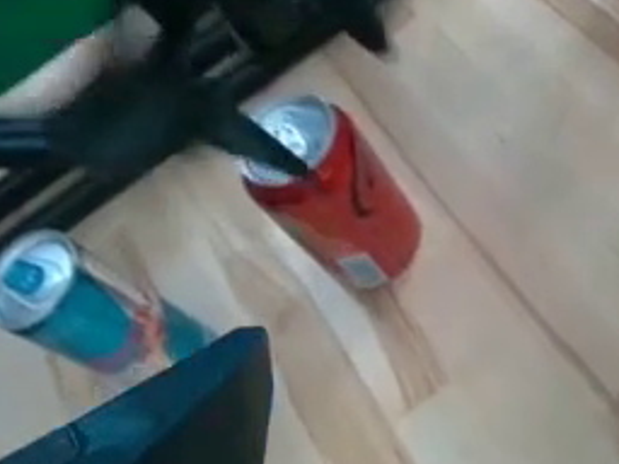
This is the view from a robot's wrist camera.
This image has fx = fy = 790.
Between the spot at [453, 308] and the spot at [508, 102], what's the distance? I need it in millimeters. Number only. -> 146
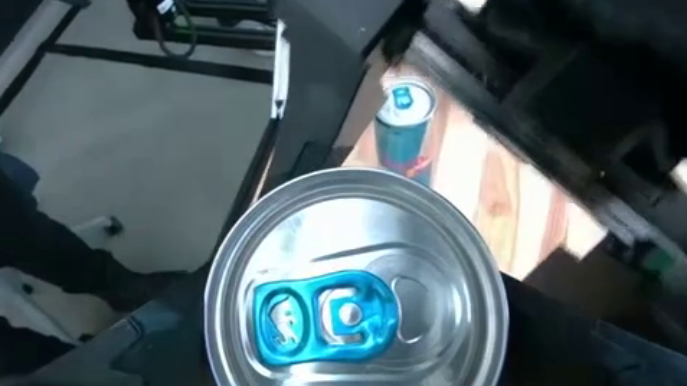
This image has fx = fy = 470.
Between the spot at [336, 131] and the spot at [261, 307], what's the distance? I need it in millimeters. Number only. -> 47
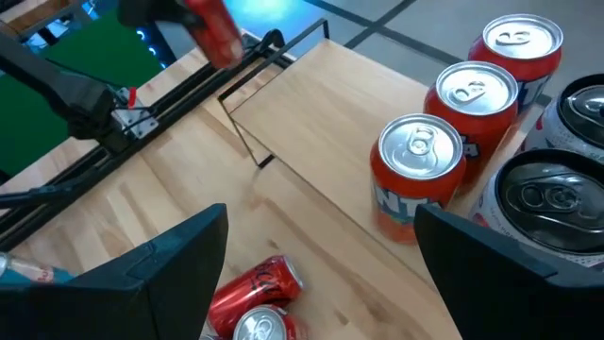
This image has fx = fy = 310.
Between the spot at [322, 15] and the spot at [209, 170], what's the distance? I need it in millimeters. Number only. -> 1960
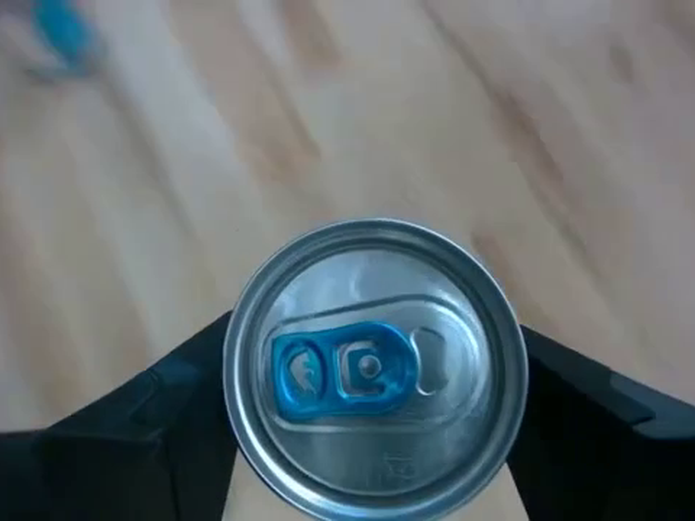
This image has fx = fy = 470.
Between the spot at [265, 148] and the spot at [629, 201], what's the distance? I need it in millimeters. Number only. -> 202
